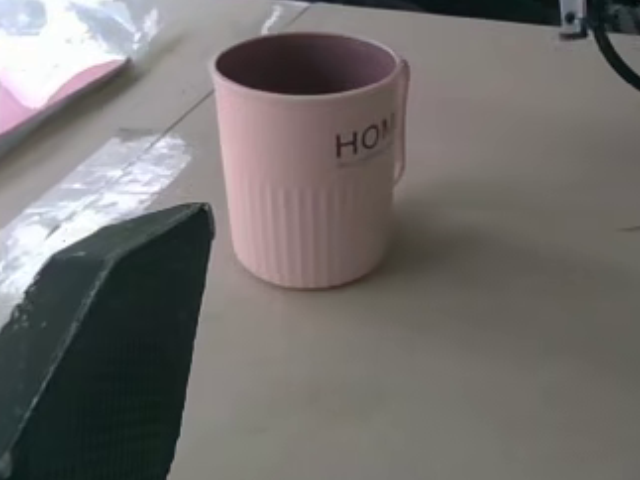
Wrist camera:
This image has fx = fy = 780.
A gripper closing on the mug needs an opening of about 8 centimeters.
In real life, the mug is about 12 centimeters long.
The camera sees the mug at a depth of 31 centimeters.
